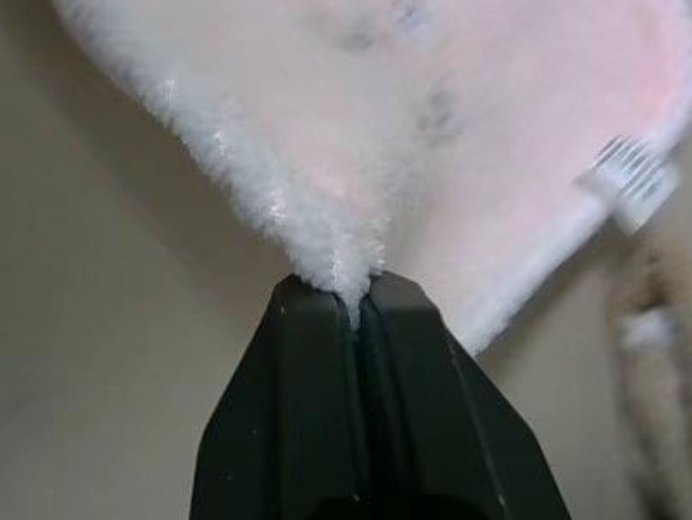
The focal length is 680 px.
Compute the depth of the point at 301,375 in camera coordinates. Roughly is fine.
3 in
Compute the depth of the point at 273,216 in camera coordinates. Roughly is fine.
4 in
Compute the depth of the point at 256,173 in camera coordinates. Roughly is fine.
4 in
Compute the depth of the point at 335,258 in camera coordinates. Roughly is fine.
3 in
